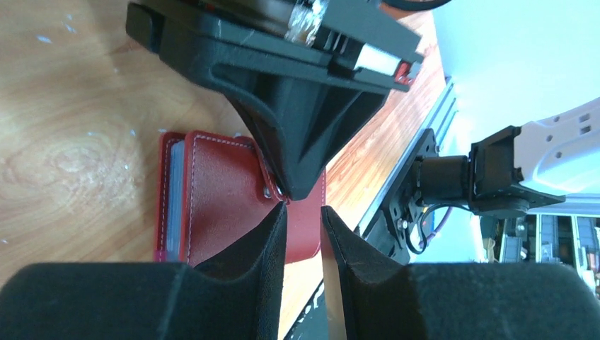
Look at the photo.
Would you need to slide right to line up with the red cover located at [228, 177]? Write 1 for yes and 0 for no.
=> 0
